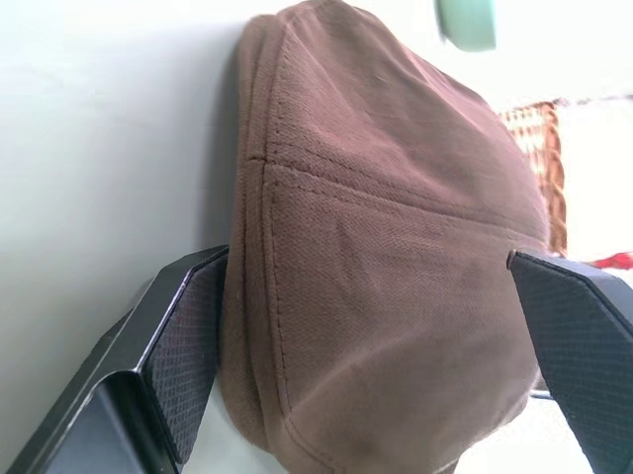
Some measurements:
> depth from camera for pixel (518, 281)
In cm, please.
It's roughly 10.0 centimeters from the lens.
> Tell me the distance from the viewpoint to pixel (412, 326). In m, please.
Roughly 0.116 meters.
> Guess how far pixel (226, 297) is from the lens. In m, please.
About 0.082 meters.
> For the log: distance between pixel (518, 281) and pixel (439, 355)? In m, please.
About 0.041 meters.
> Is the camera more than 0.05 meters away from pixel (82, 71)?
Yes.
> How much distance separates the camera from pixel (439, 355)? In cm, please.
The camera is 12.8 centimeters from pixel (439, 355).
